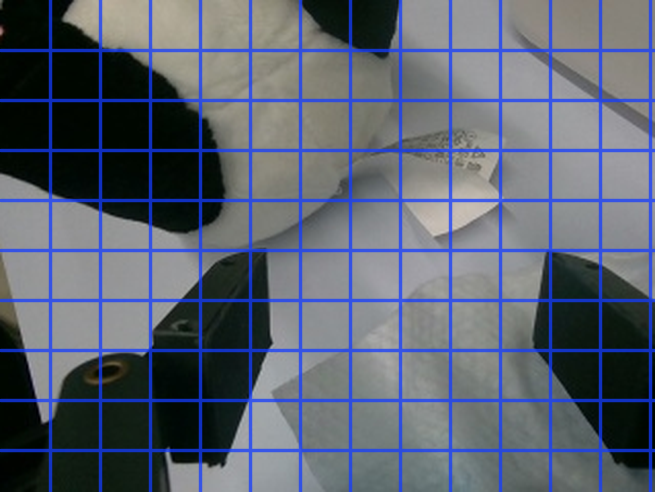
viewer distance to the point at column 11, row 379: 318mm
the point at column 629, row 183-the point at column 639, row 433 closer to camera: the point at column 639, row 433
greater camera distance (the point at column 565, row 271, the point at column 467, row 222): the point at column 467, row 222
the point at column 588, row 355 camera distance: 78mm
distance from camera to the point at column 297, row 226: 218mm
